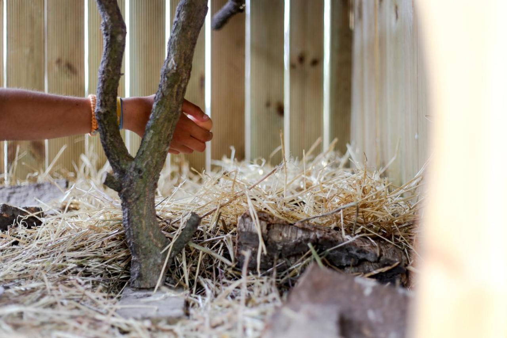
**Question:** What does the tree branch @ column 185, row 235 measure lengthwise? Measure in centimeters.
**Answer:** Around 7.9cm long.

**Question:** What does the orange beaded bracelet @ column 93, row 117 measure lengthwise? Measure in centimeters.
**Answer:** Around 6.5cm long.

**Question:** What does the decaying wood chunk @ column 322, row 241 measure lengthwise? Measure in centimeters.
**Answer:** Around 23.5cm long.

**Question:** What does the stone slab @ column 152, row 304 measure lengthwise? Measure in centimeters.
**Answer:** Around 8.6cm long.

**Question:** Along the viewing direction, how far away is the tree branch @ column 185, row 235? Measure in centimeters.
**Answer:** It's 91.9cm away.

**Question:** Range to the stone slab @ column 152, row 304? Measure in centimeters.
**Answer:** Estimated at 82.2cm.

